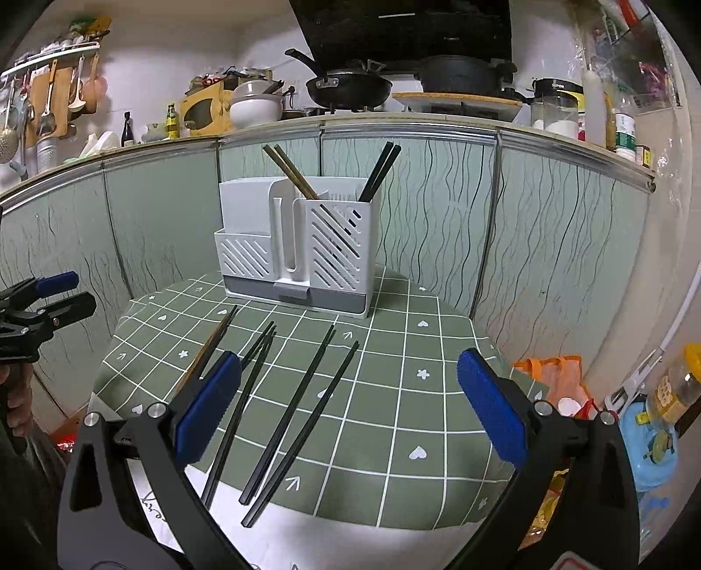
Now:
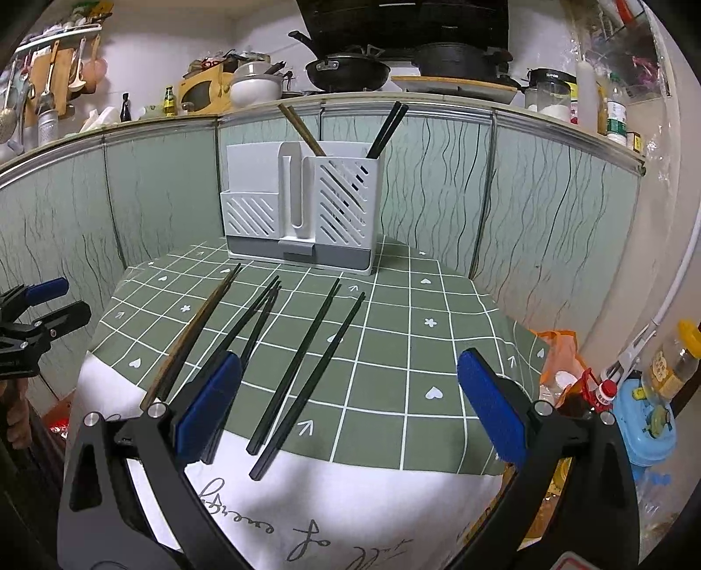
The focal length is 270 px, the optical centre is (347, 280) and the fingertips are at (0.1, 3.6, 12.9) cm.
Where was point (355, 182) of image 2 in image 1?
[348, 226]
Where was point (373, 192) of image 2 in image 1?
[367, 236]
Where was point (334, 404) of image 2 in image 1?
[320, 462]
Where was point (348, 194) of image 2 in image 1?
[340, 238]
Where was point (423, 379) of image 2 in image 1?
[409, 437]
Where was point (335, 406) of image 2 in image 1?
[321, 464]
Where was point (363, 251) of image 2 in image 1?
[358, 296]
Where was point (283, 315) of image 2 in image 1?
[276, 365]
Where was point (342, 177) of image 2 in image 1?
[335, 222]
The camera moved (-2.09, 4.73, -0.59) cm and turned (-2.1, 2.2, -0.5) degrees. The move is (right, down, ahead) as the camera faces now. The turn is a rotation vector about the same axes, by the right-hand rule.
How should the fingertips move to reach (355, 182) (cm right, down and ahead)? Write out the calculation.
Match in image 1: (348, 226)
Lens distortion: too large to triangulate
Depth by eye ≈ 32.5 cm
Right of the camera ≈ 1.0 cm
Down from the camera ≈ -12.3 cm
Offset = (right, down, depth) − fingertips = (1.0, -12.3, 32.5) − (0.1, 3.6, 12.9) = (0.9, -15.9, 19.6) cm
Between the fingers? no
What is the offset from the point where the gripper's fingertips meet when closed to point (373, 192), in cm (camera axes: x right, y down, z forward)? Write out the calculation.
Match in image 1: (367, 236)
Lens distortion: too large to triangulate
Depth by eye ≈ 32.7 cm
Right of the camera ≈ 3.2 cm
Down from the camera ≈ -11.1 cm
Offset = (right, down, depth) − fingertips = (3.2, -11.1, 32.7) − (0.1, 3.6, 12.9) = (3.1, -14.7, 19.8) cm
Between the fingers? no
